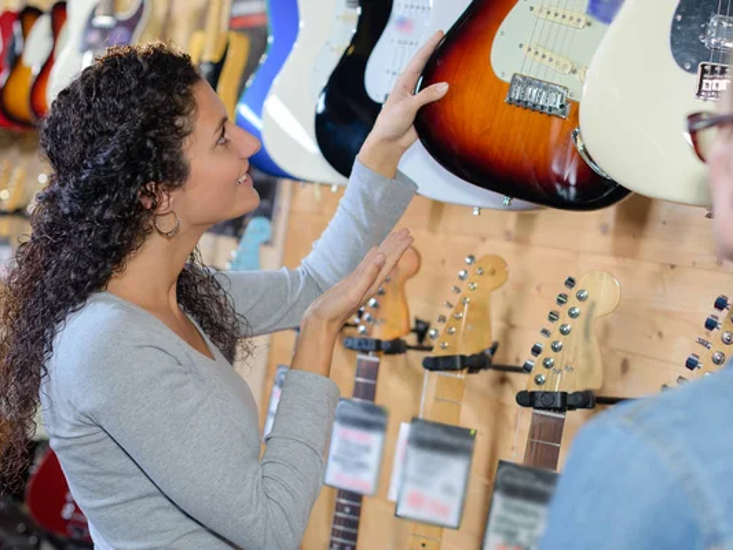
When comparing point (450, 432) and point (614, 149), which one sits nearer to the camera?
point (614, 149)

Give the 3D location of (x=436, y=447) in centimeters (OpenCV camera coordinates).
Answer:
(10, 26, 159)

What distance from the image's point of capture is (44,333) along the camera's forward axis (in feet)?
4.27

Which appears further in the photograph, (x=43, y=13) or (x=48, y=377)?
(x=43, y=13)

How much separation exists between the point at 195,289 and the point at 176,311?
0.12 m

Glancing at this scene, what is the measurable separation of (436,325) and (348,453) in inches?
11.6

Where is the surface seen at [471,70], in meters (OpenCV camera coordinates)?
(0.14, -0.27, 1.43)

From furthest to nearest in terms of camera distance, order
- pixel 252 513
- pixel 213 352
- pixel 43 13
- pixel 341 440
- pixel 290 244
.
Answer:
pixel 43 13
pixel 290 244
pixel 341 440
pixel 213 352
pixel 252 513

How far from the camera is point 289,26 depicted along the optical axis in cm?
200

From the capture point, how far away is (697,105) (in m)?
1.19

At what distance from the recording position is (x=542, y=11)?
1440 millimetres

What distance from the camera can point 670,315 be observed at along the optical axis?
5.14ft

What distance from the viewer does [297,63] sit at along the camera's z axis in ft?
6.16

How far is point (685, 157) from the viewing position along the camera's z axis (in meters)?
1.18

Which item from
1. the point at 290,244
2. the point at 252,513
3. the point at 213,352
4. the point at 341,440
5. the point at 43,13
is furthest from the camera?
the point at 43,13

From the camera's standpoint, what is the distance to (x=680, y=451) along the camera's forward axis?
63 centimetres

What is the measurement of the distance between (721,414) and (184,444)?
26.5 inches

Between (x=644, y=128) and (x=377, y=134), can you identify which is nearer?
(x=644, y=128)

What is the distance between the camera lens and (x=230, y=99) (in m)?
2.33

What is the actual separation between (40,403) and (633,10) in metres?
0.88

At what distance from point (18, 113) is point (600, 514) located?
281 cm

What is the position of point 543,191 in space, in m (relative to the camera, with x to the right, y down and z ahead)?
(0.24, -0.11, 1.42)

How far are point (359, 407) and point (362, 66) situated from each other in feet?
1.89
